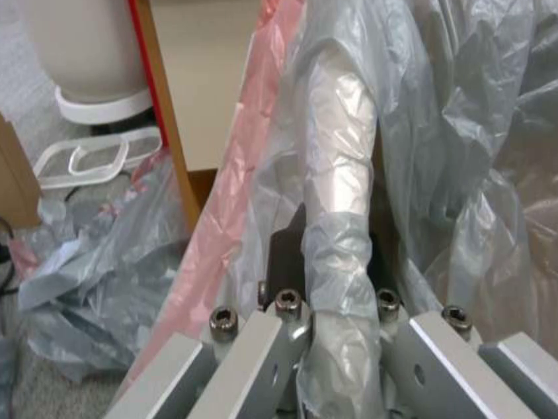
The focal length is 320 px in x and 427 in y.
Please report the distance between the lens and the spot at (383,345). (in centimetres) 9.5 centimetres
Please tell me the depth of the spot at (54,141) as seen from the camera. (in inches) 39.0 inches
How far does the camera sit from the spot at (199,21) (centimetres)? 29.1 centimetres
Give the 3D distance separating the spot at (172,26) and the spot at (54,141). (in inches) 35.8 inches
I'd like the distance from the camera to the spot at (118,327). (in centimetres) 40.0 centimetres
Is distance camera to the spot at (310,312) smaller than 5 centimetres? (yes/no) no
